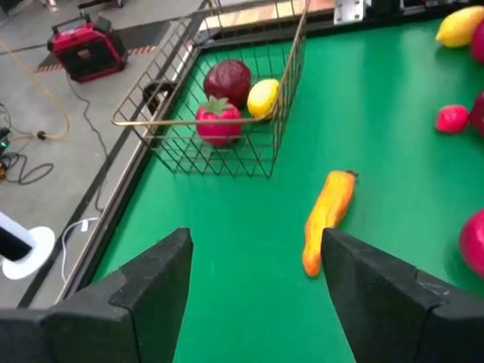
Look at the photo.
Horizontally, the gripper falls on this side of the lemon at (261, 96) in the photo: left
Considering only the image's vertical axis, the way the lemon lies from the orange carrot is up.
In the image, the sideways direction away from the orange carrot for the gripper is left.
